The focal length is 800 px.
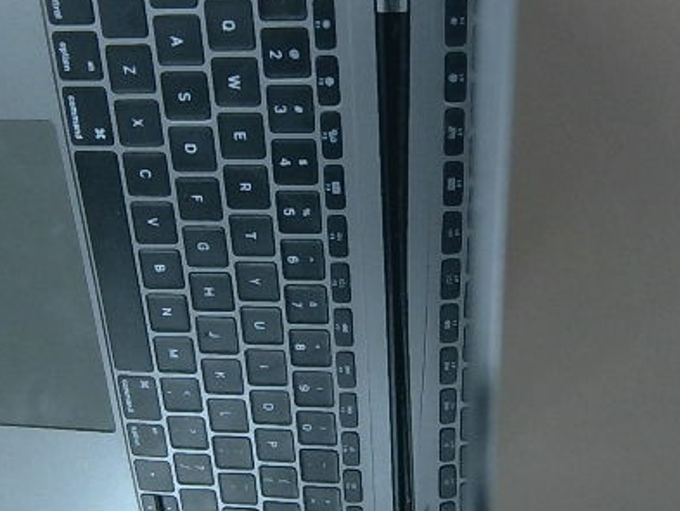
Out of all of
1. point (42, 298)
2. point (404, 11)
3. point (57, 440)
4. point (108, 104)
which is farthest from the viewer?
point (57, 440)

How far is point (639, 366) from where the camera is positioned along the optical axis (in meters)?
0.345

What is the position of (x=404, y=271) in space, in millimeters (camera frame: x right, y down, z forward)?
(24, 6, 297)

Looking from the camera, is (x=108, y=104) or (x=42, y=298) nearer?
(x=108, y=104)

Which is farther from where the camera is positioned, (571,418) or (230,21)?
(571,418)

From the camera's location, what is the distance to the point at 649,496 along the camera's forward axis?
0.379 m

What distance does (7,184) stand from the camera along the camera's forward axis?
0.987 ft

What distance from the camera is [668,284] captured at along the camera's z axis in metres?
0.325

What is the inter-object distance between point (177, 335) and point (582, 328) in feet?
0.555

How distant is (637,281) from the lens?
1.068 feet

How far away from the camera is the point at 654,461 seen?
0.369m

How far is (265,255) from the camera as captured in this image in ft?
0.986

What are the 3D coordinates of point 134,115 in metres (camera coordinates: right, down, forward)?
(-0.071, -0.048, 0.282)

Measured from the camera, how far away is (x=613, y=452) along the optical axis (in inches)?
14.55

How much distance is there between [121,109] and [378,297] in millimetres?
113

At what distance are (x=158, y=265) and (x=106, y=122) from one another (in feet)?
0.187

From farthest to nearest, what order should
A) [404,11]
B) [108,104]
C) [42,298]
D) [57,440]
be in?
[57,440] > [42,298] > [108,104] > [404,11]

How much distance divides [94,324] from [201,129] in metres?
0.097

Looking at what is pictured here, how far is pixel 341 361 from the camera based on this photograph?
31.8 centimetres

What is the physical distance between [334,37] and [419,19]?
0.028 meters

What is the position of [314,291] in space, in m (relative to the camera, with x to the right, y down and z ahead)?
(-0.010, 0.014, 0.305)

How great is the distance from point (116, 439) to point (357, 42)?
201 mm
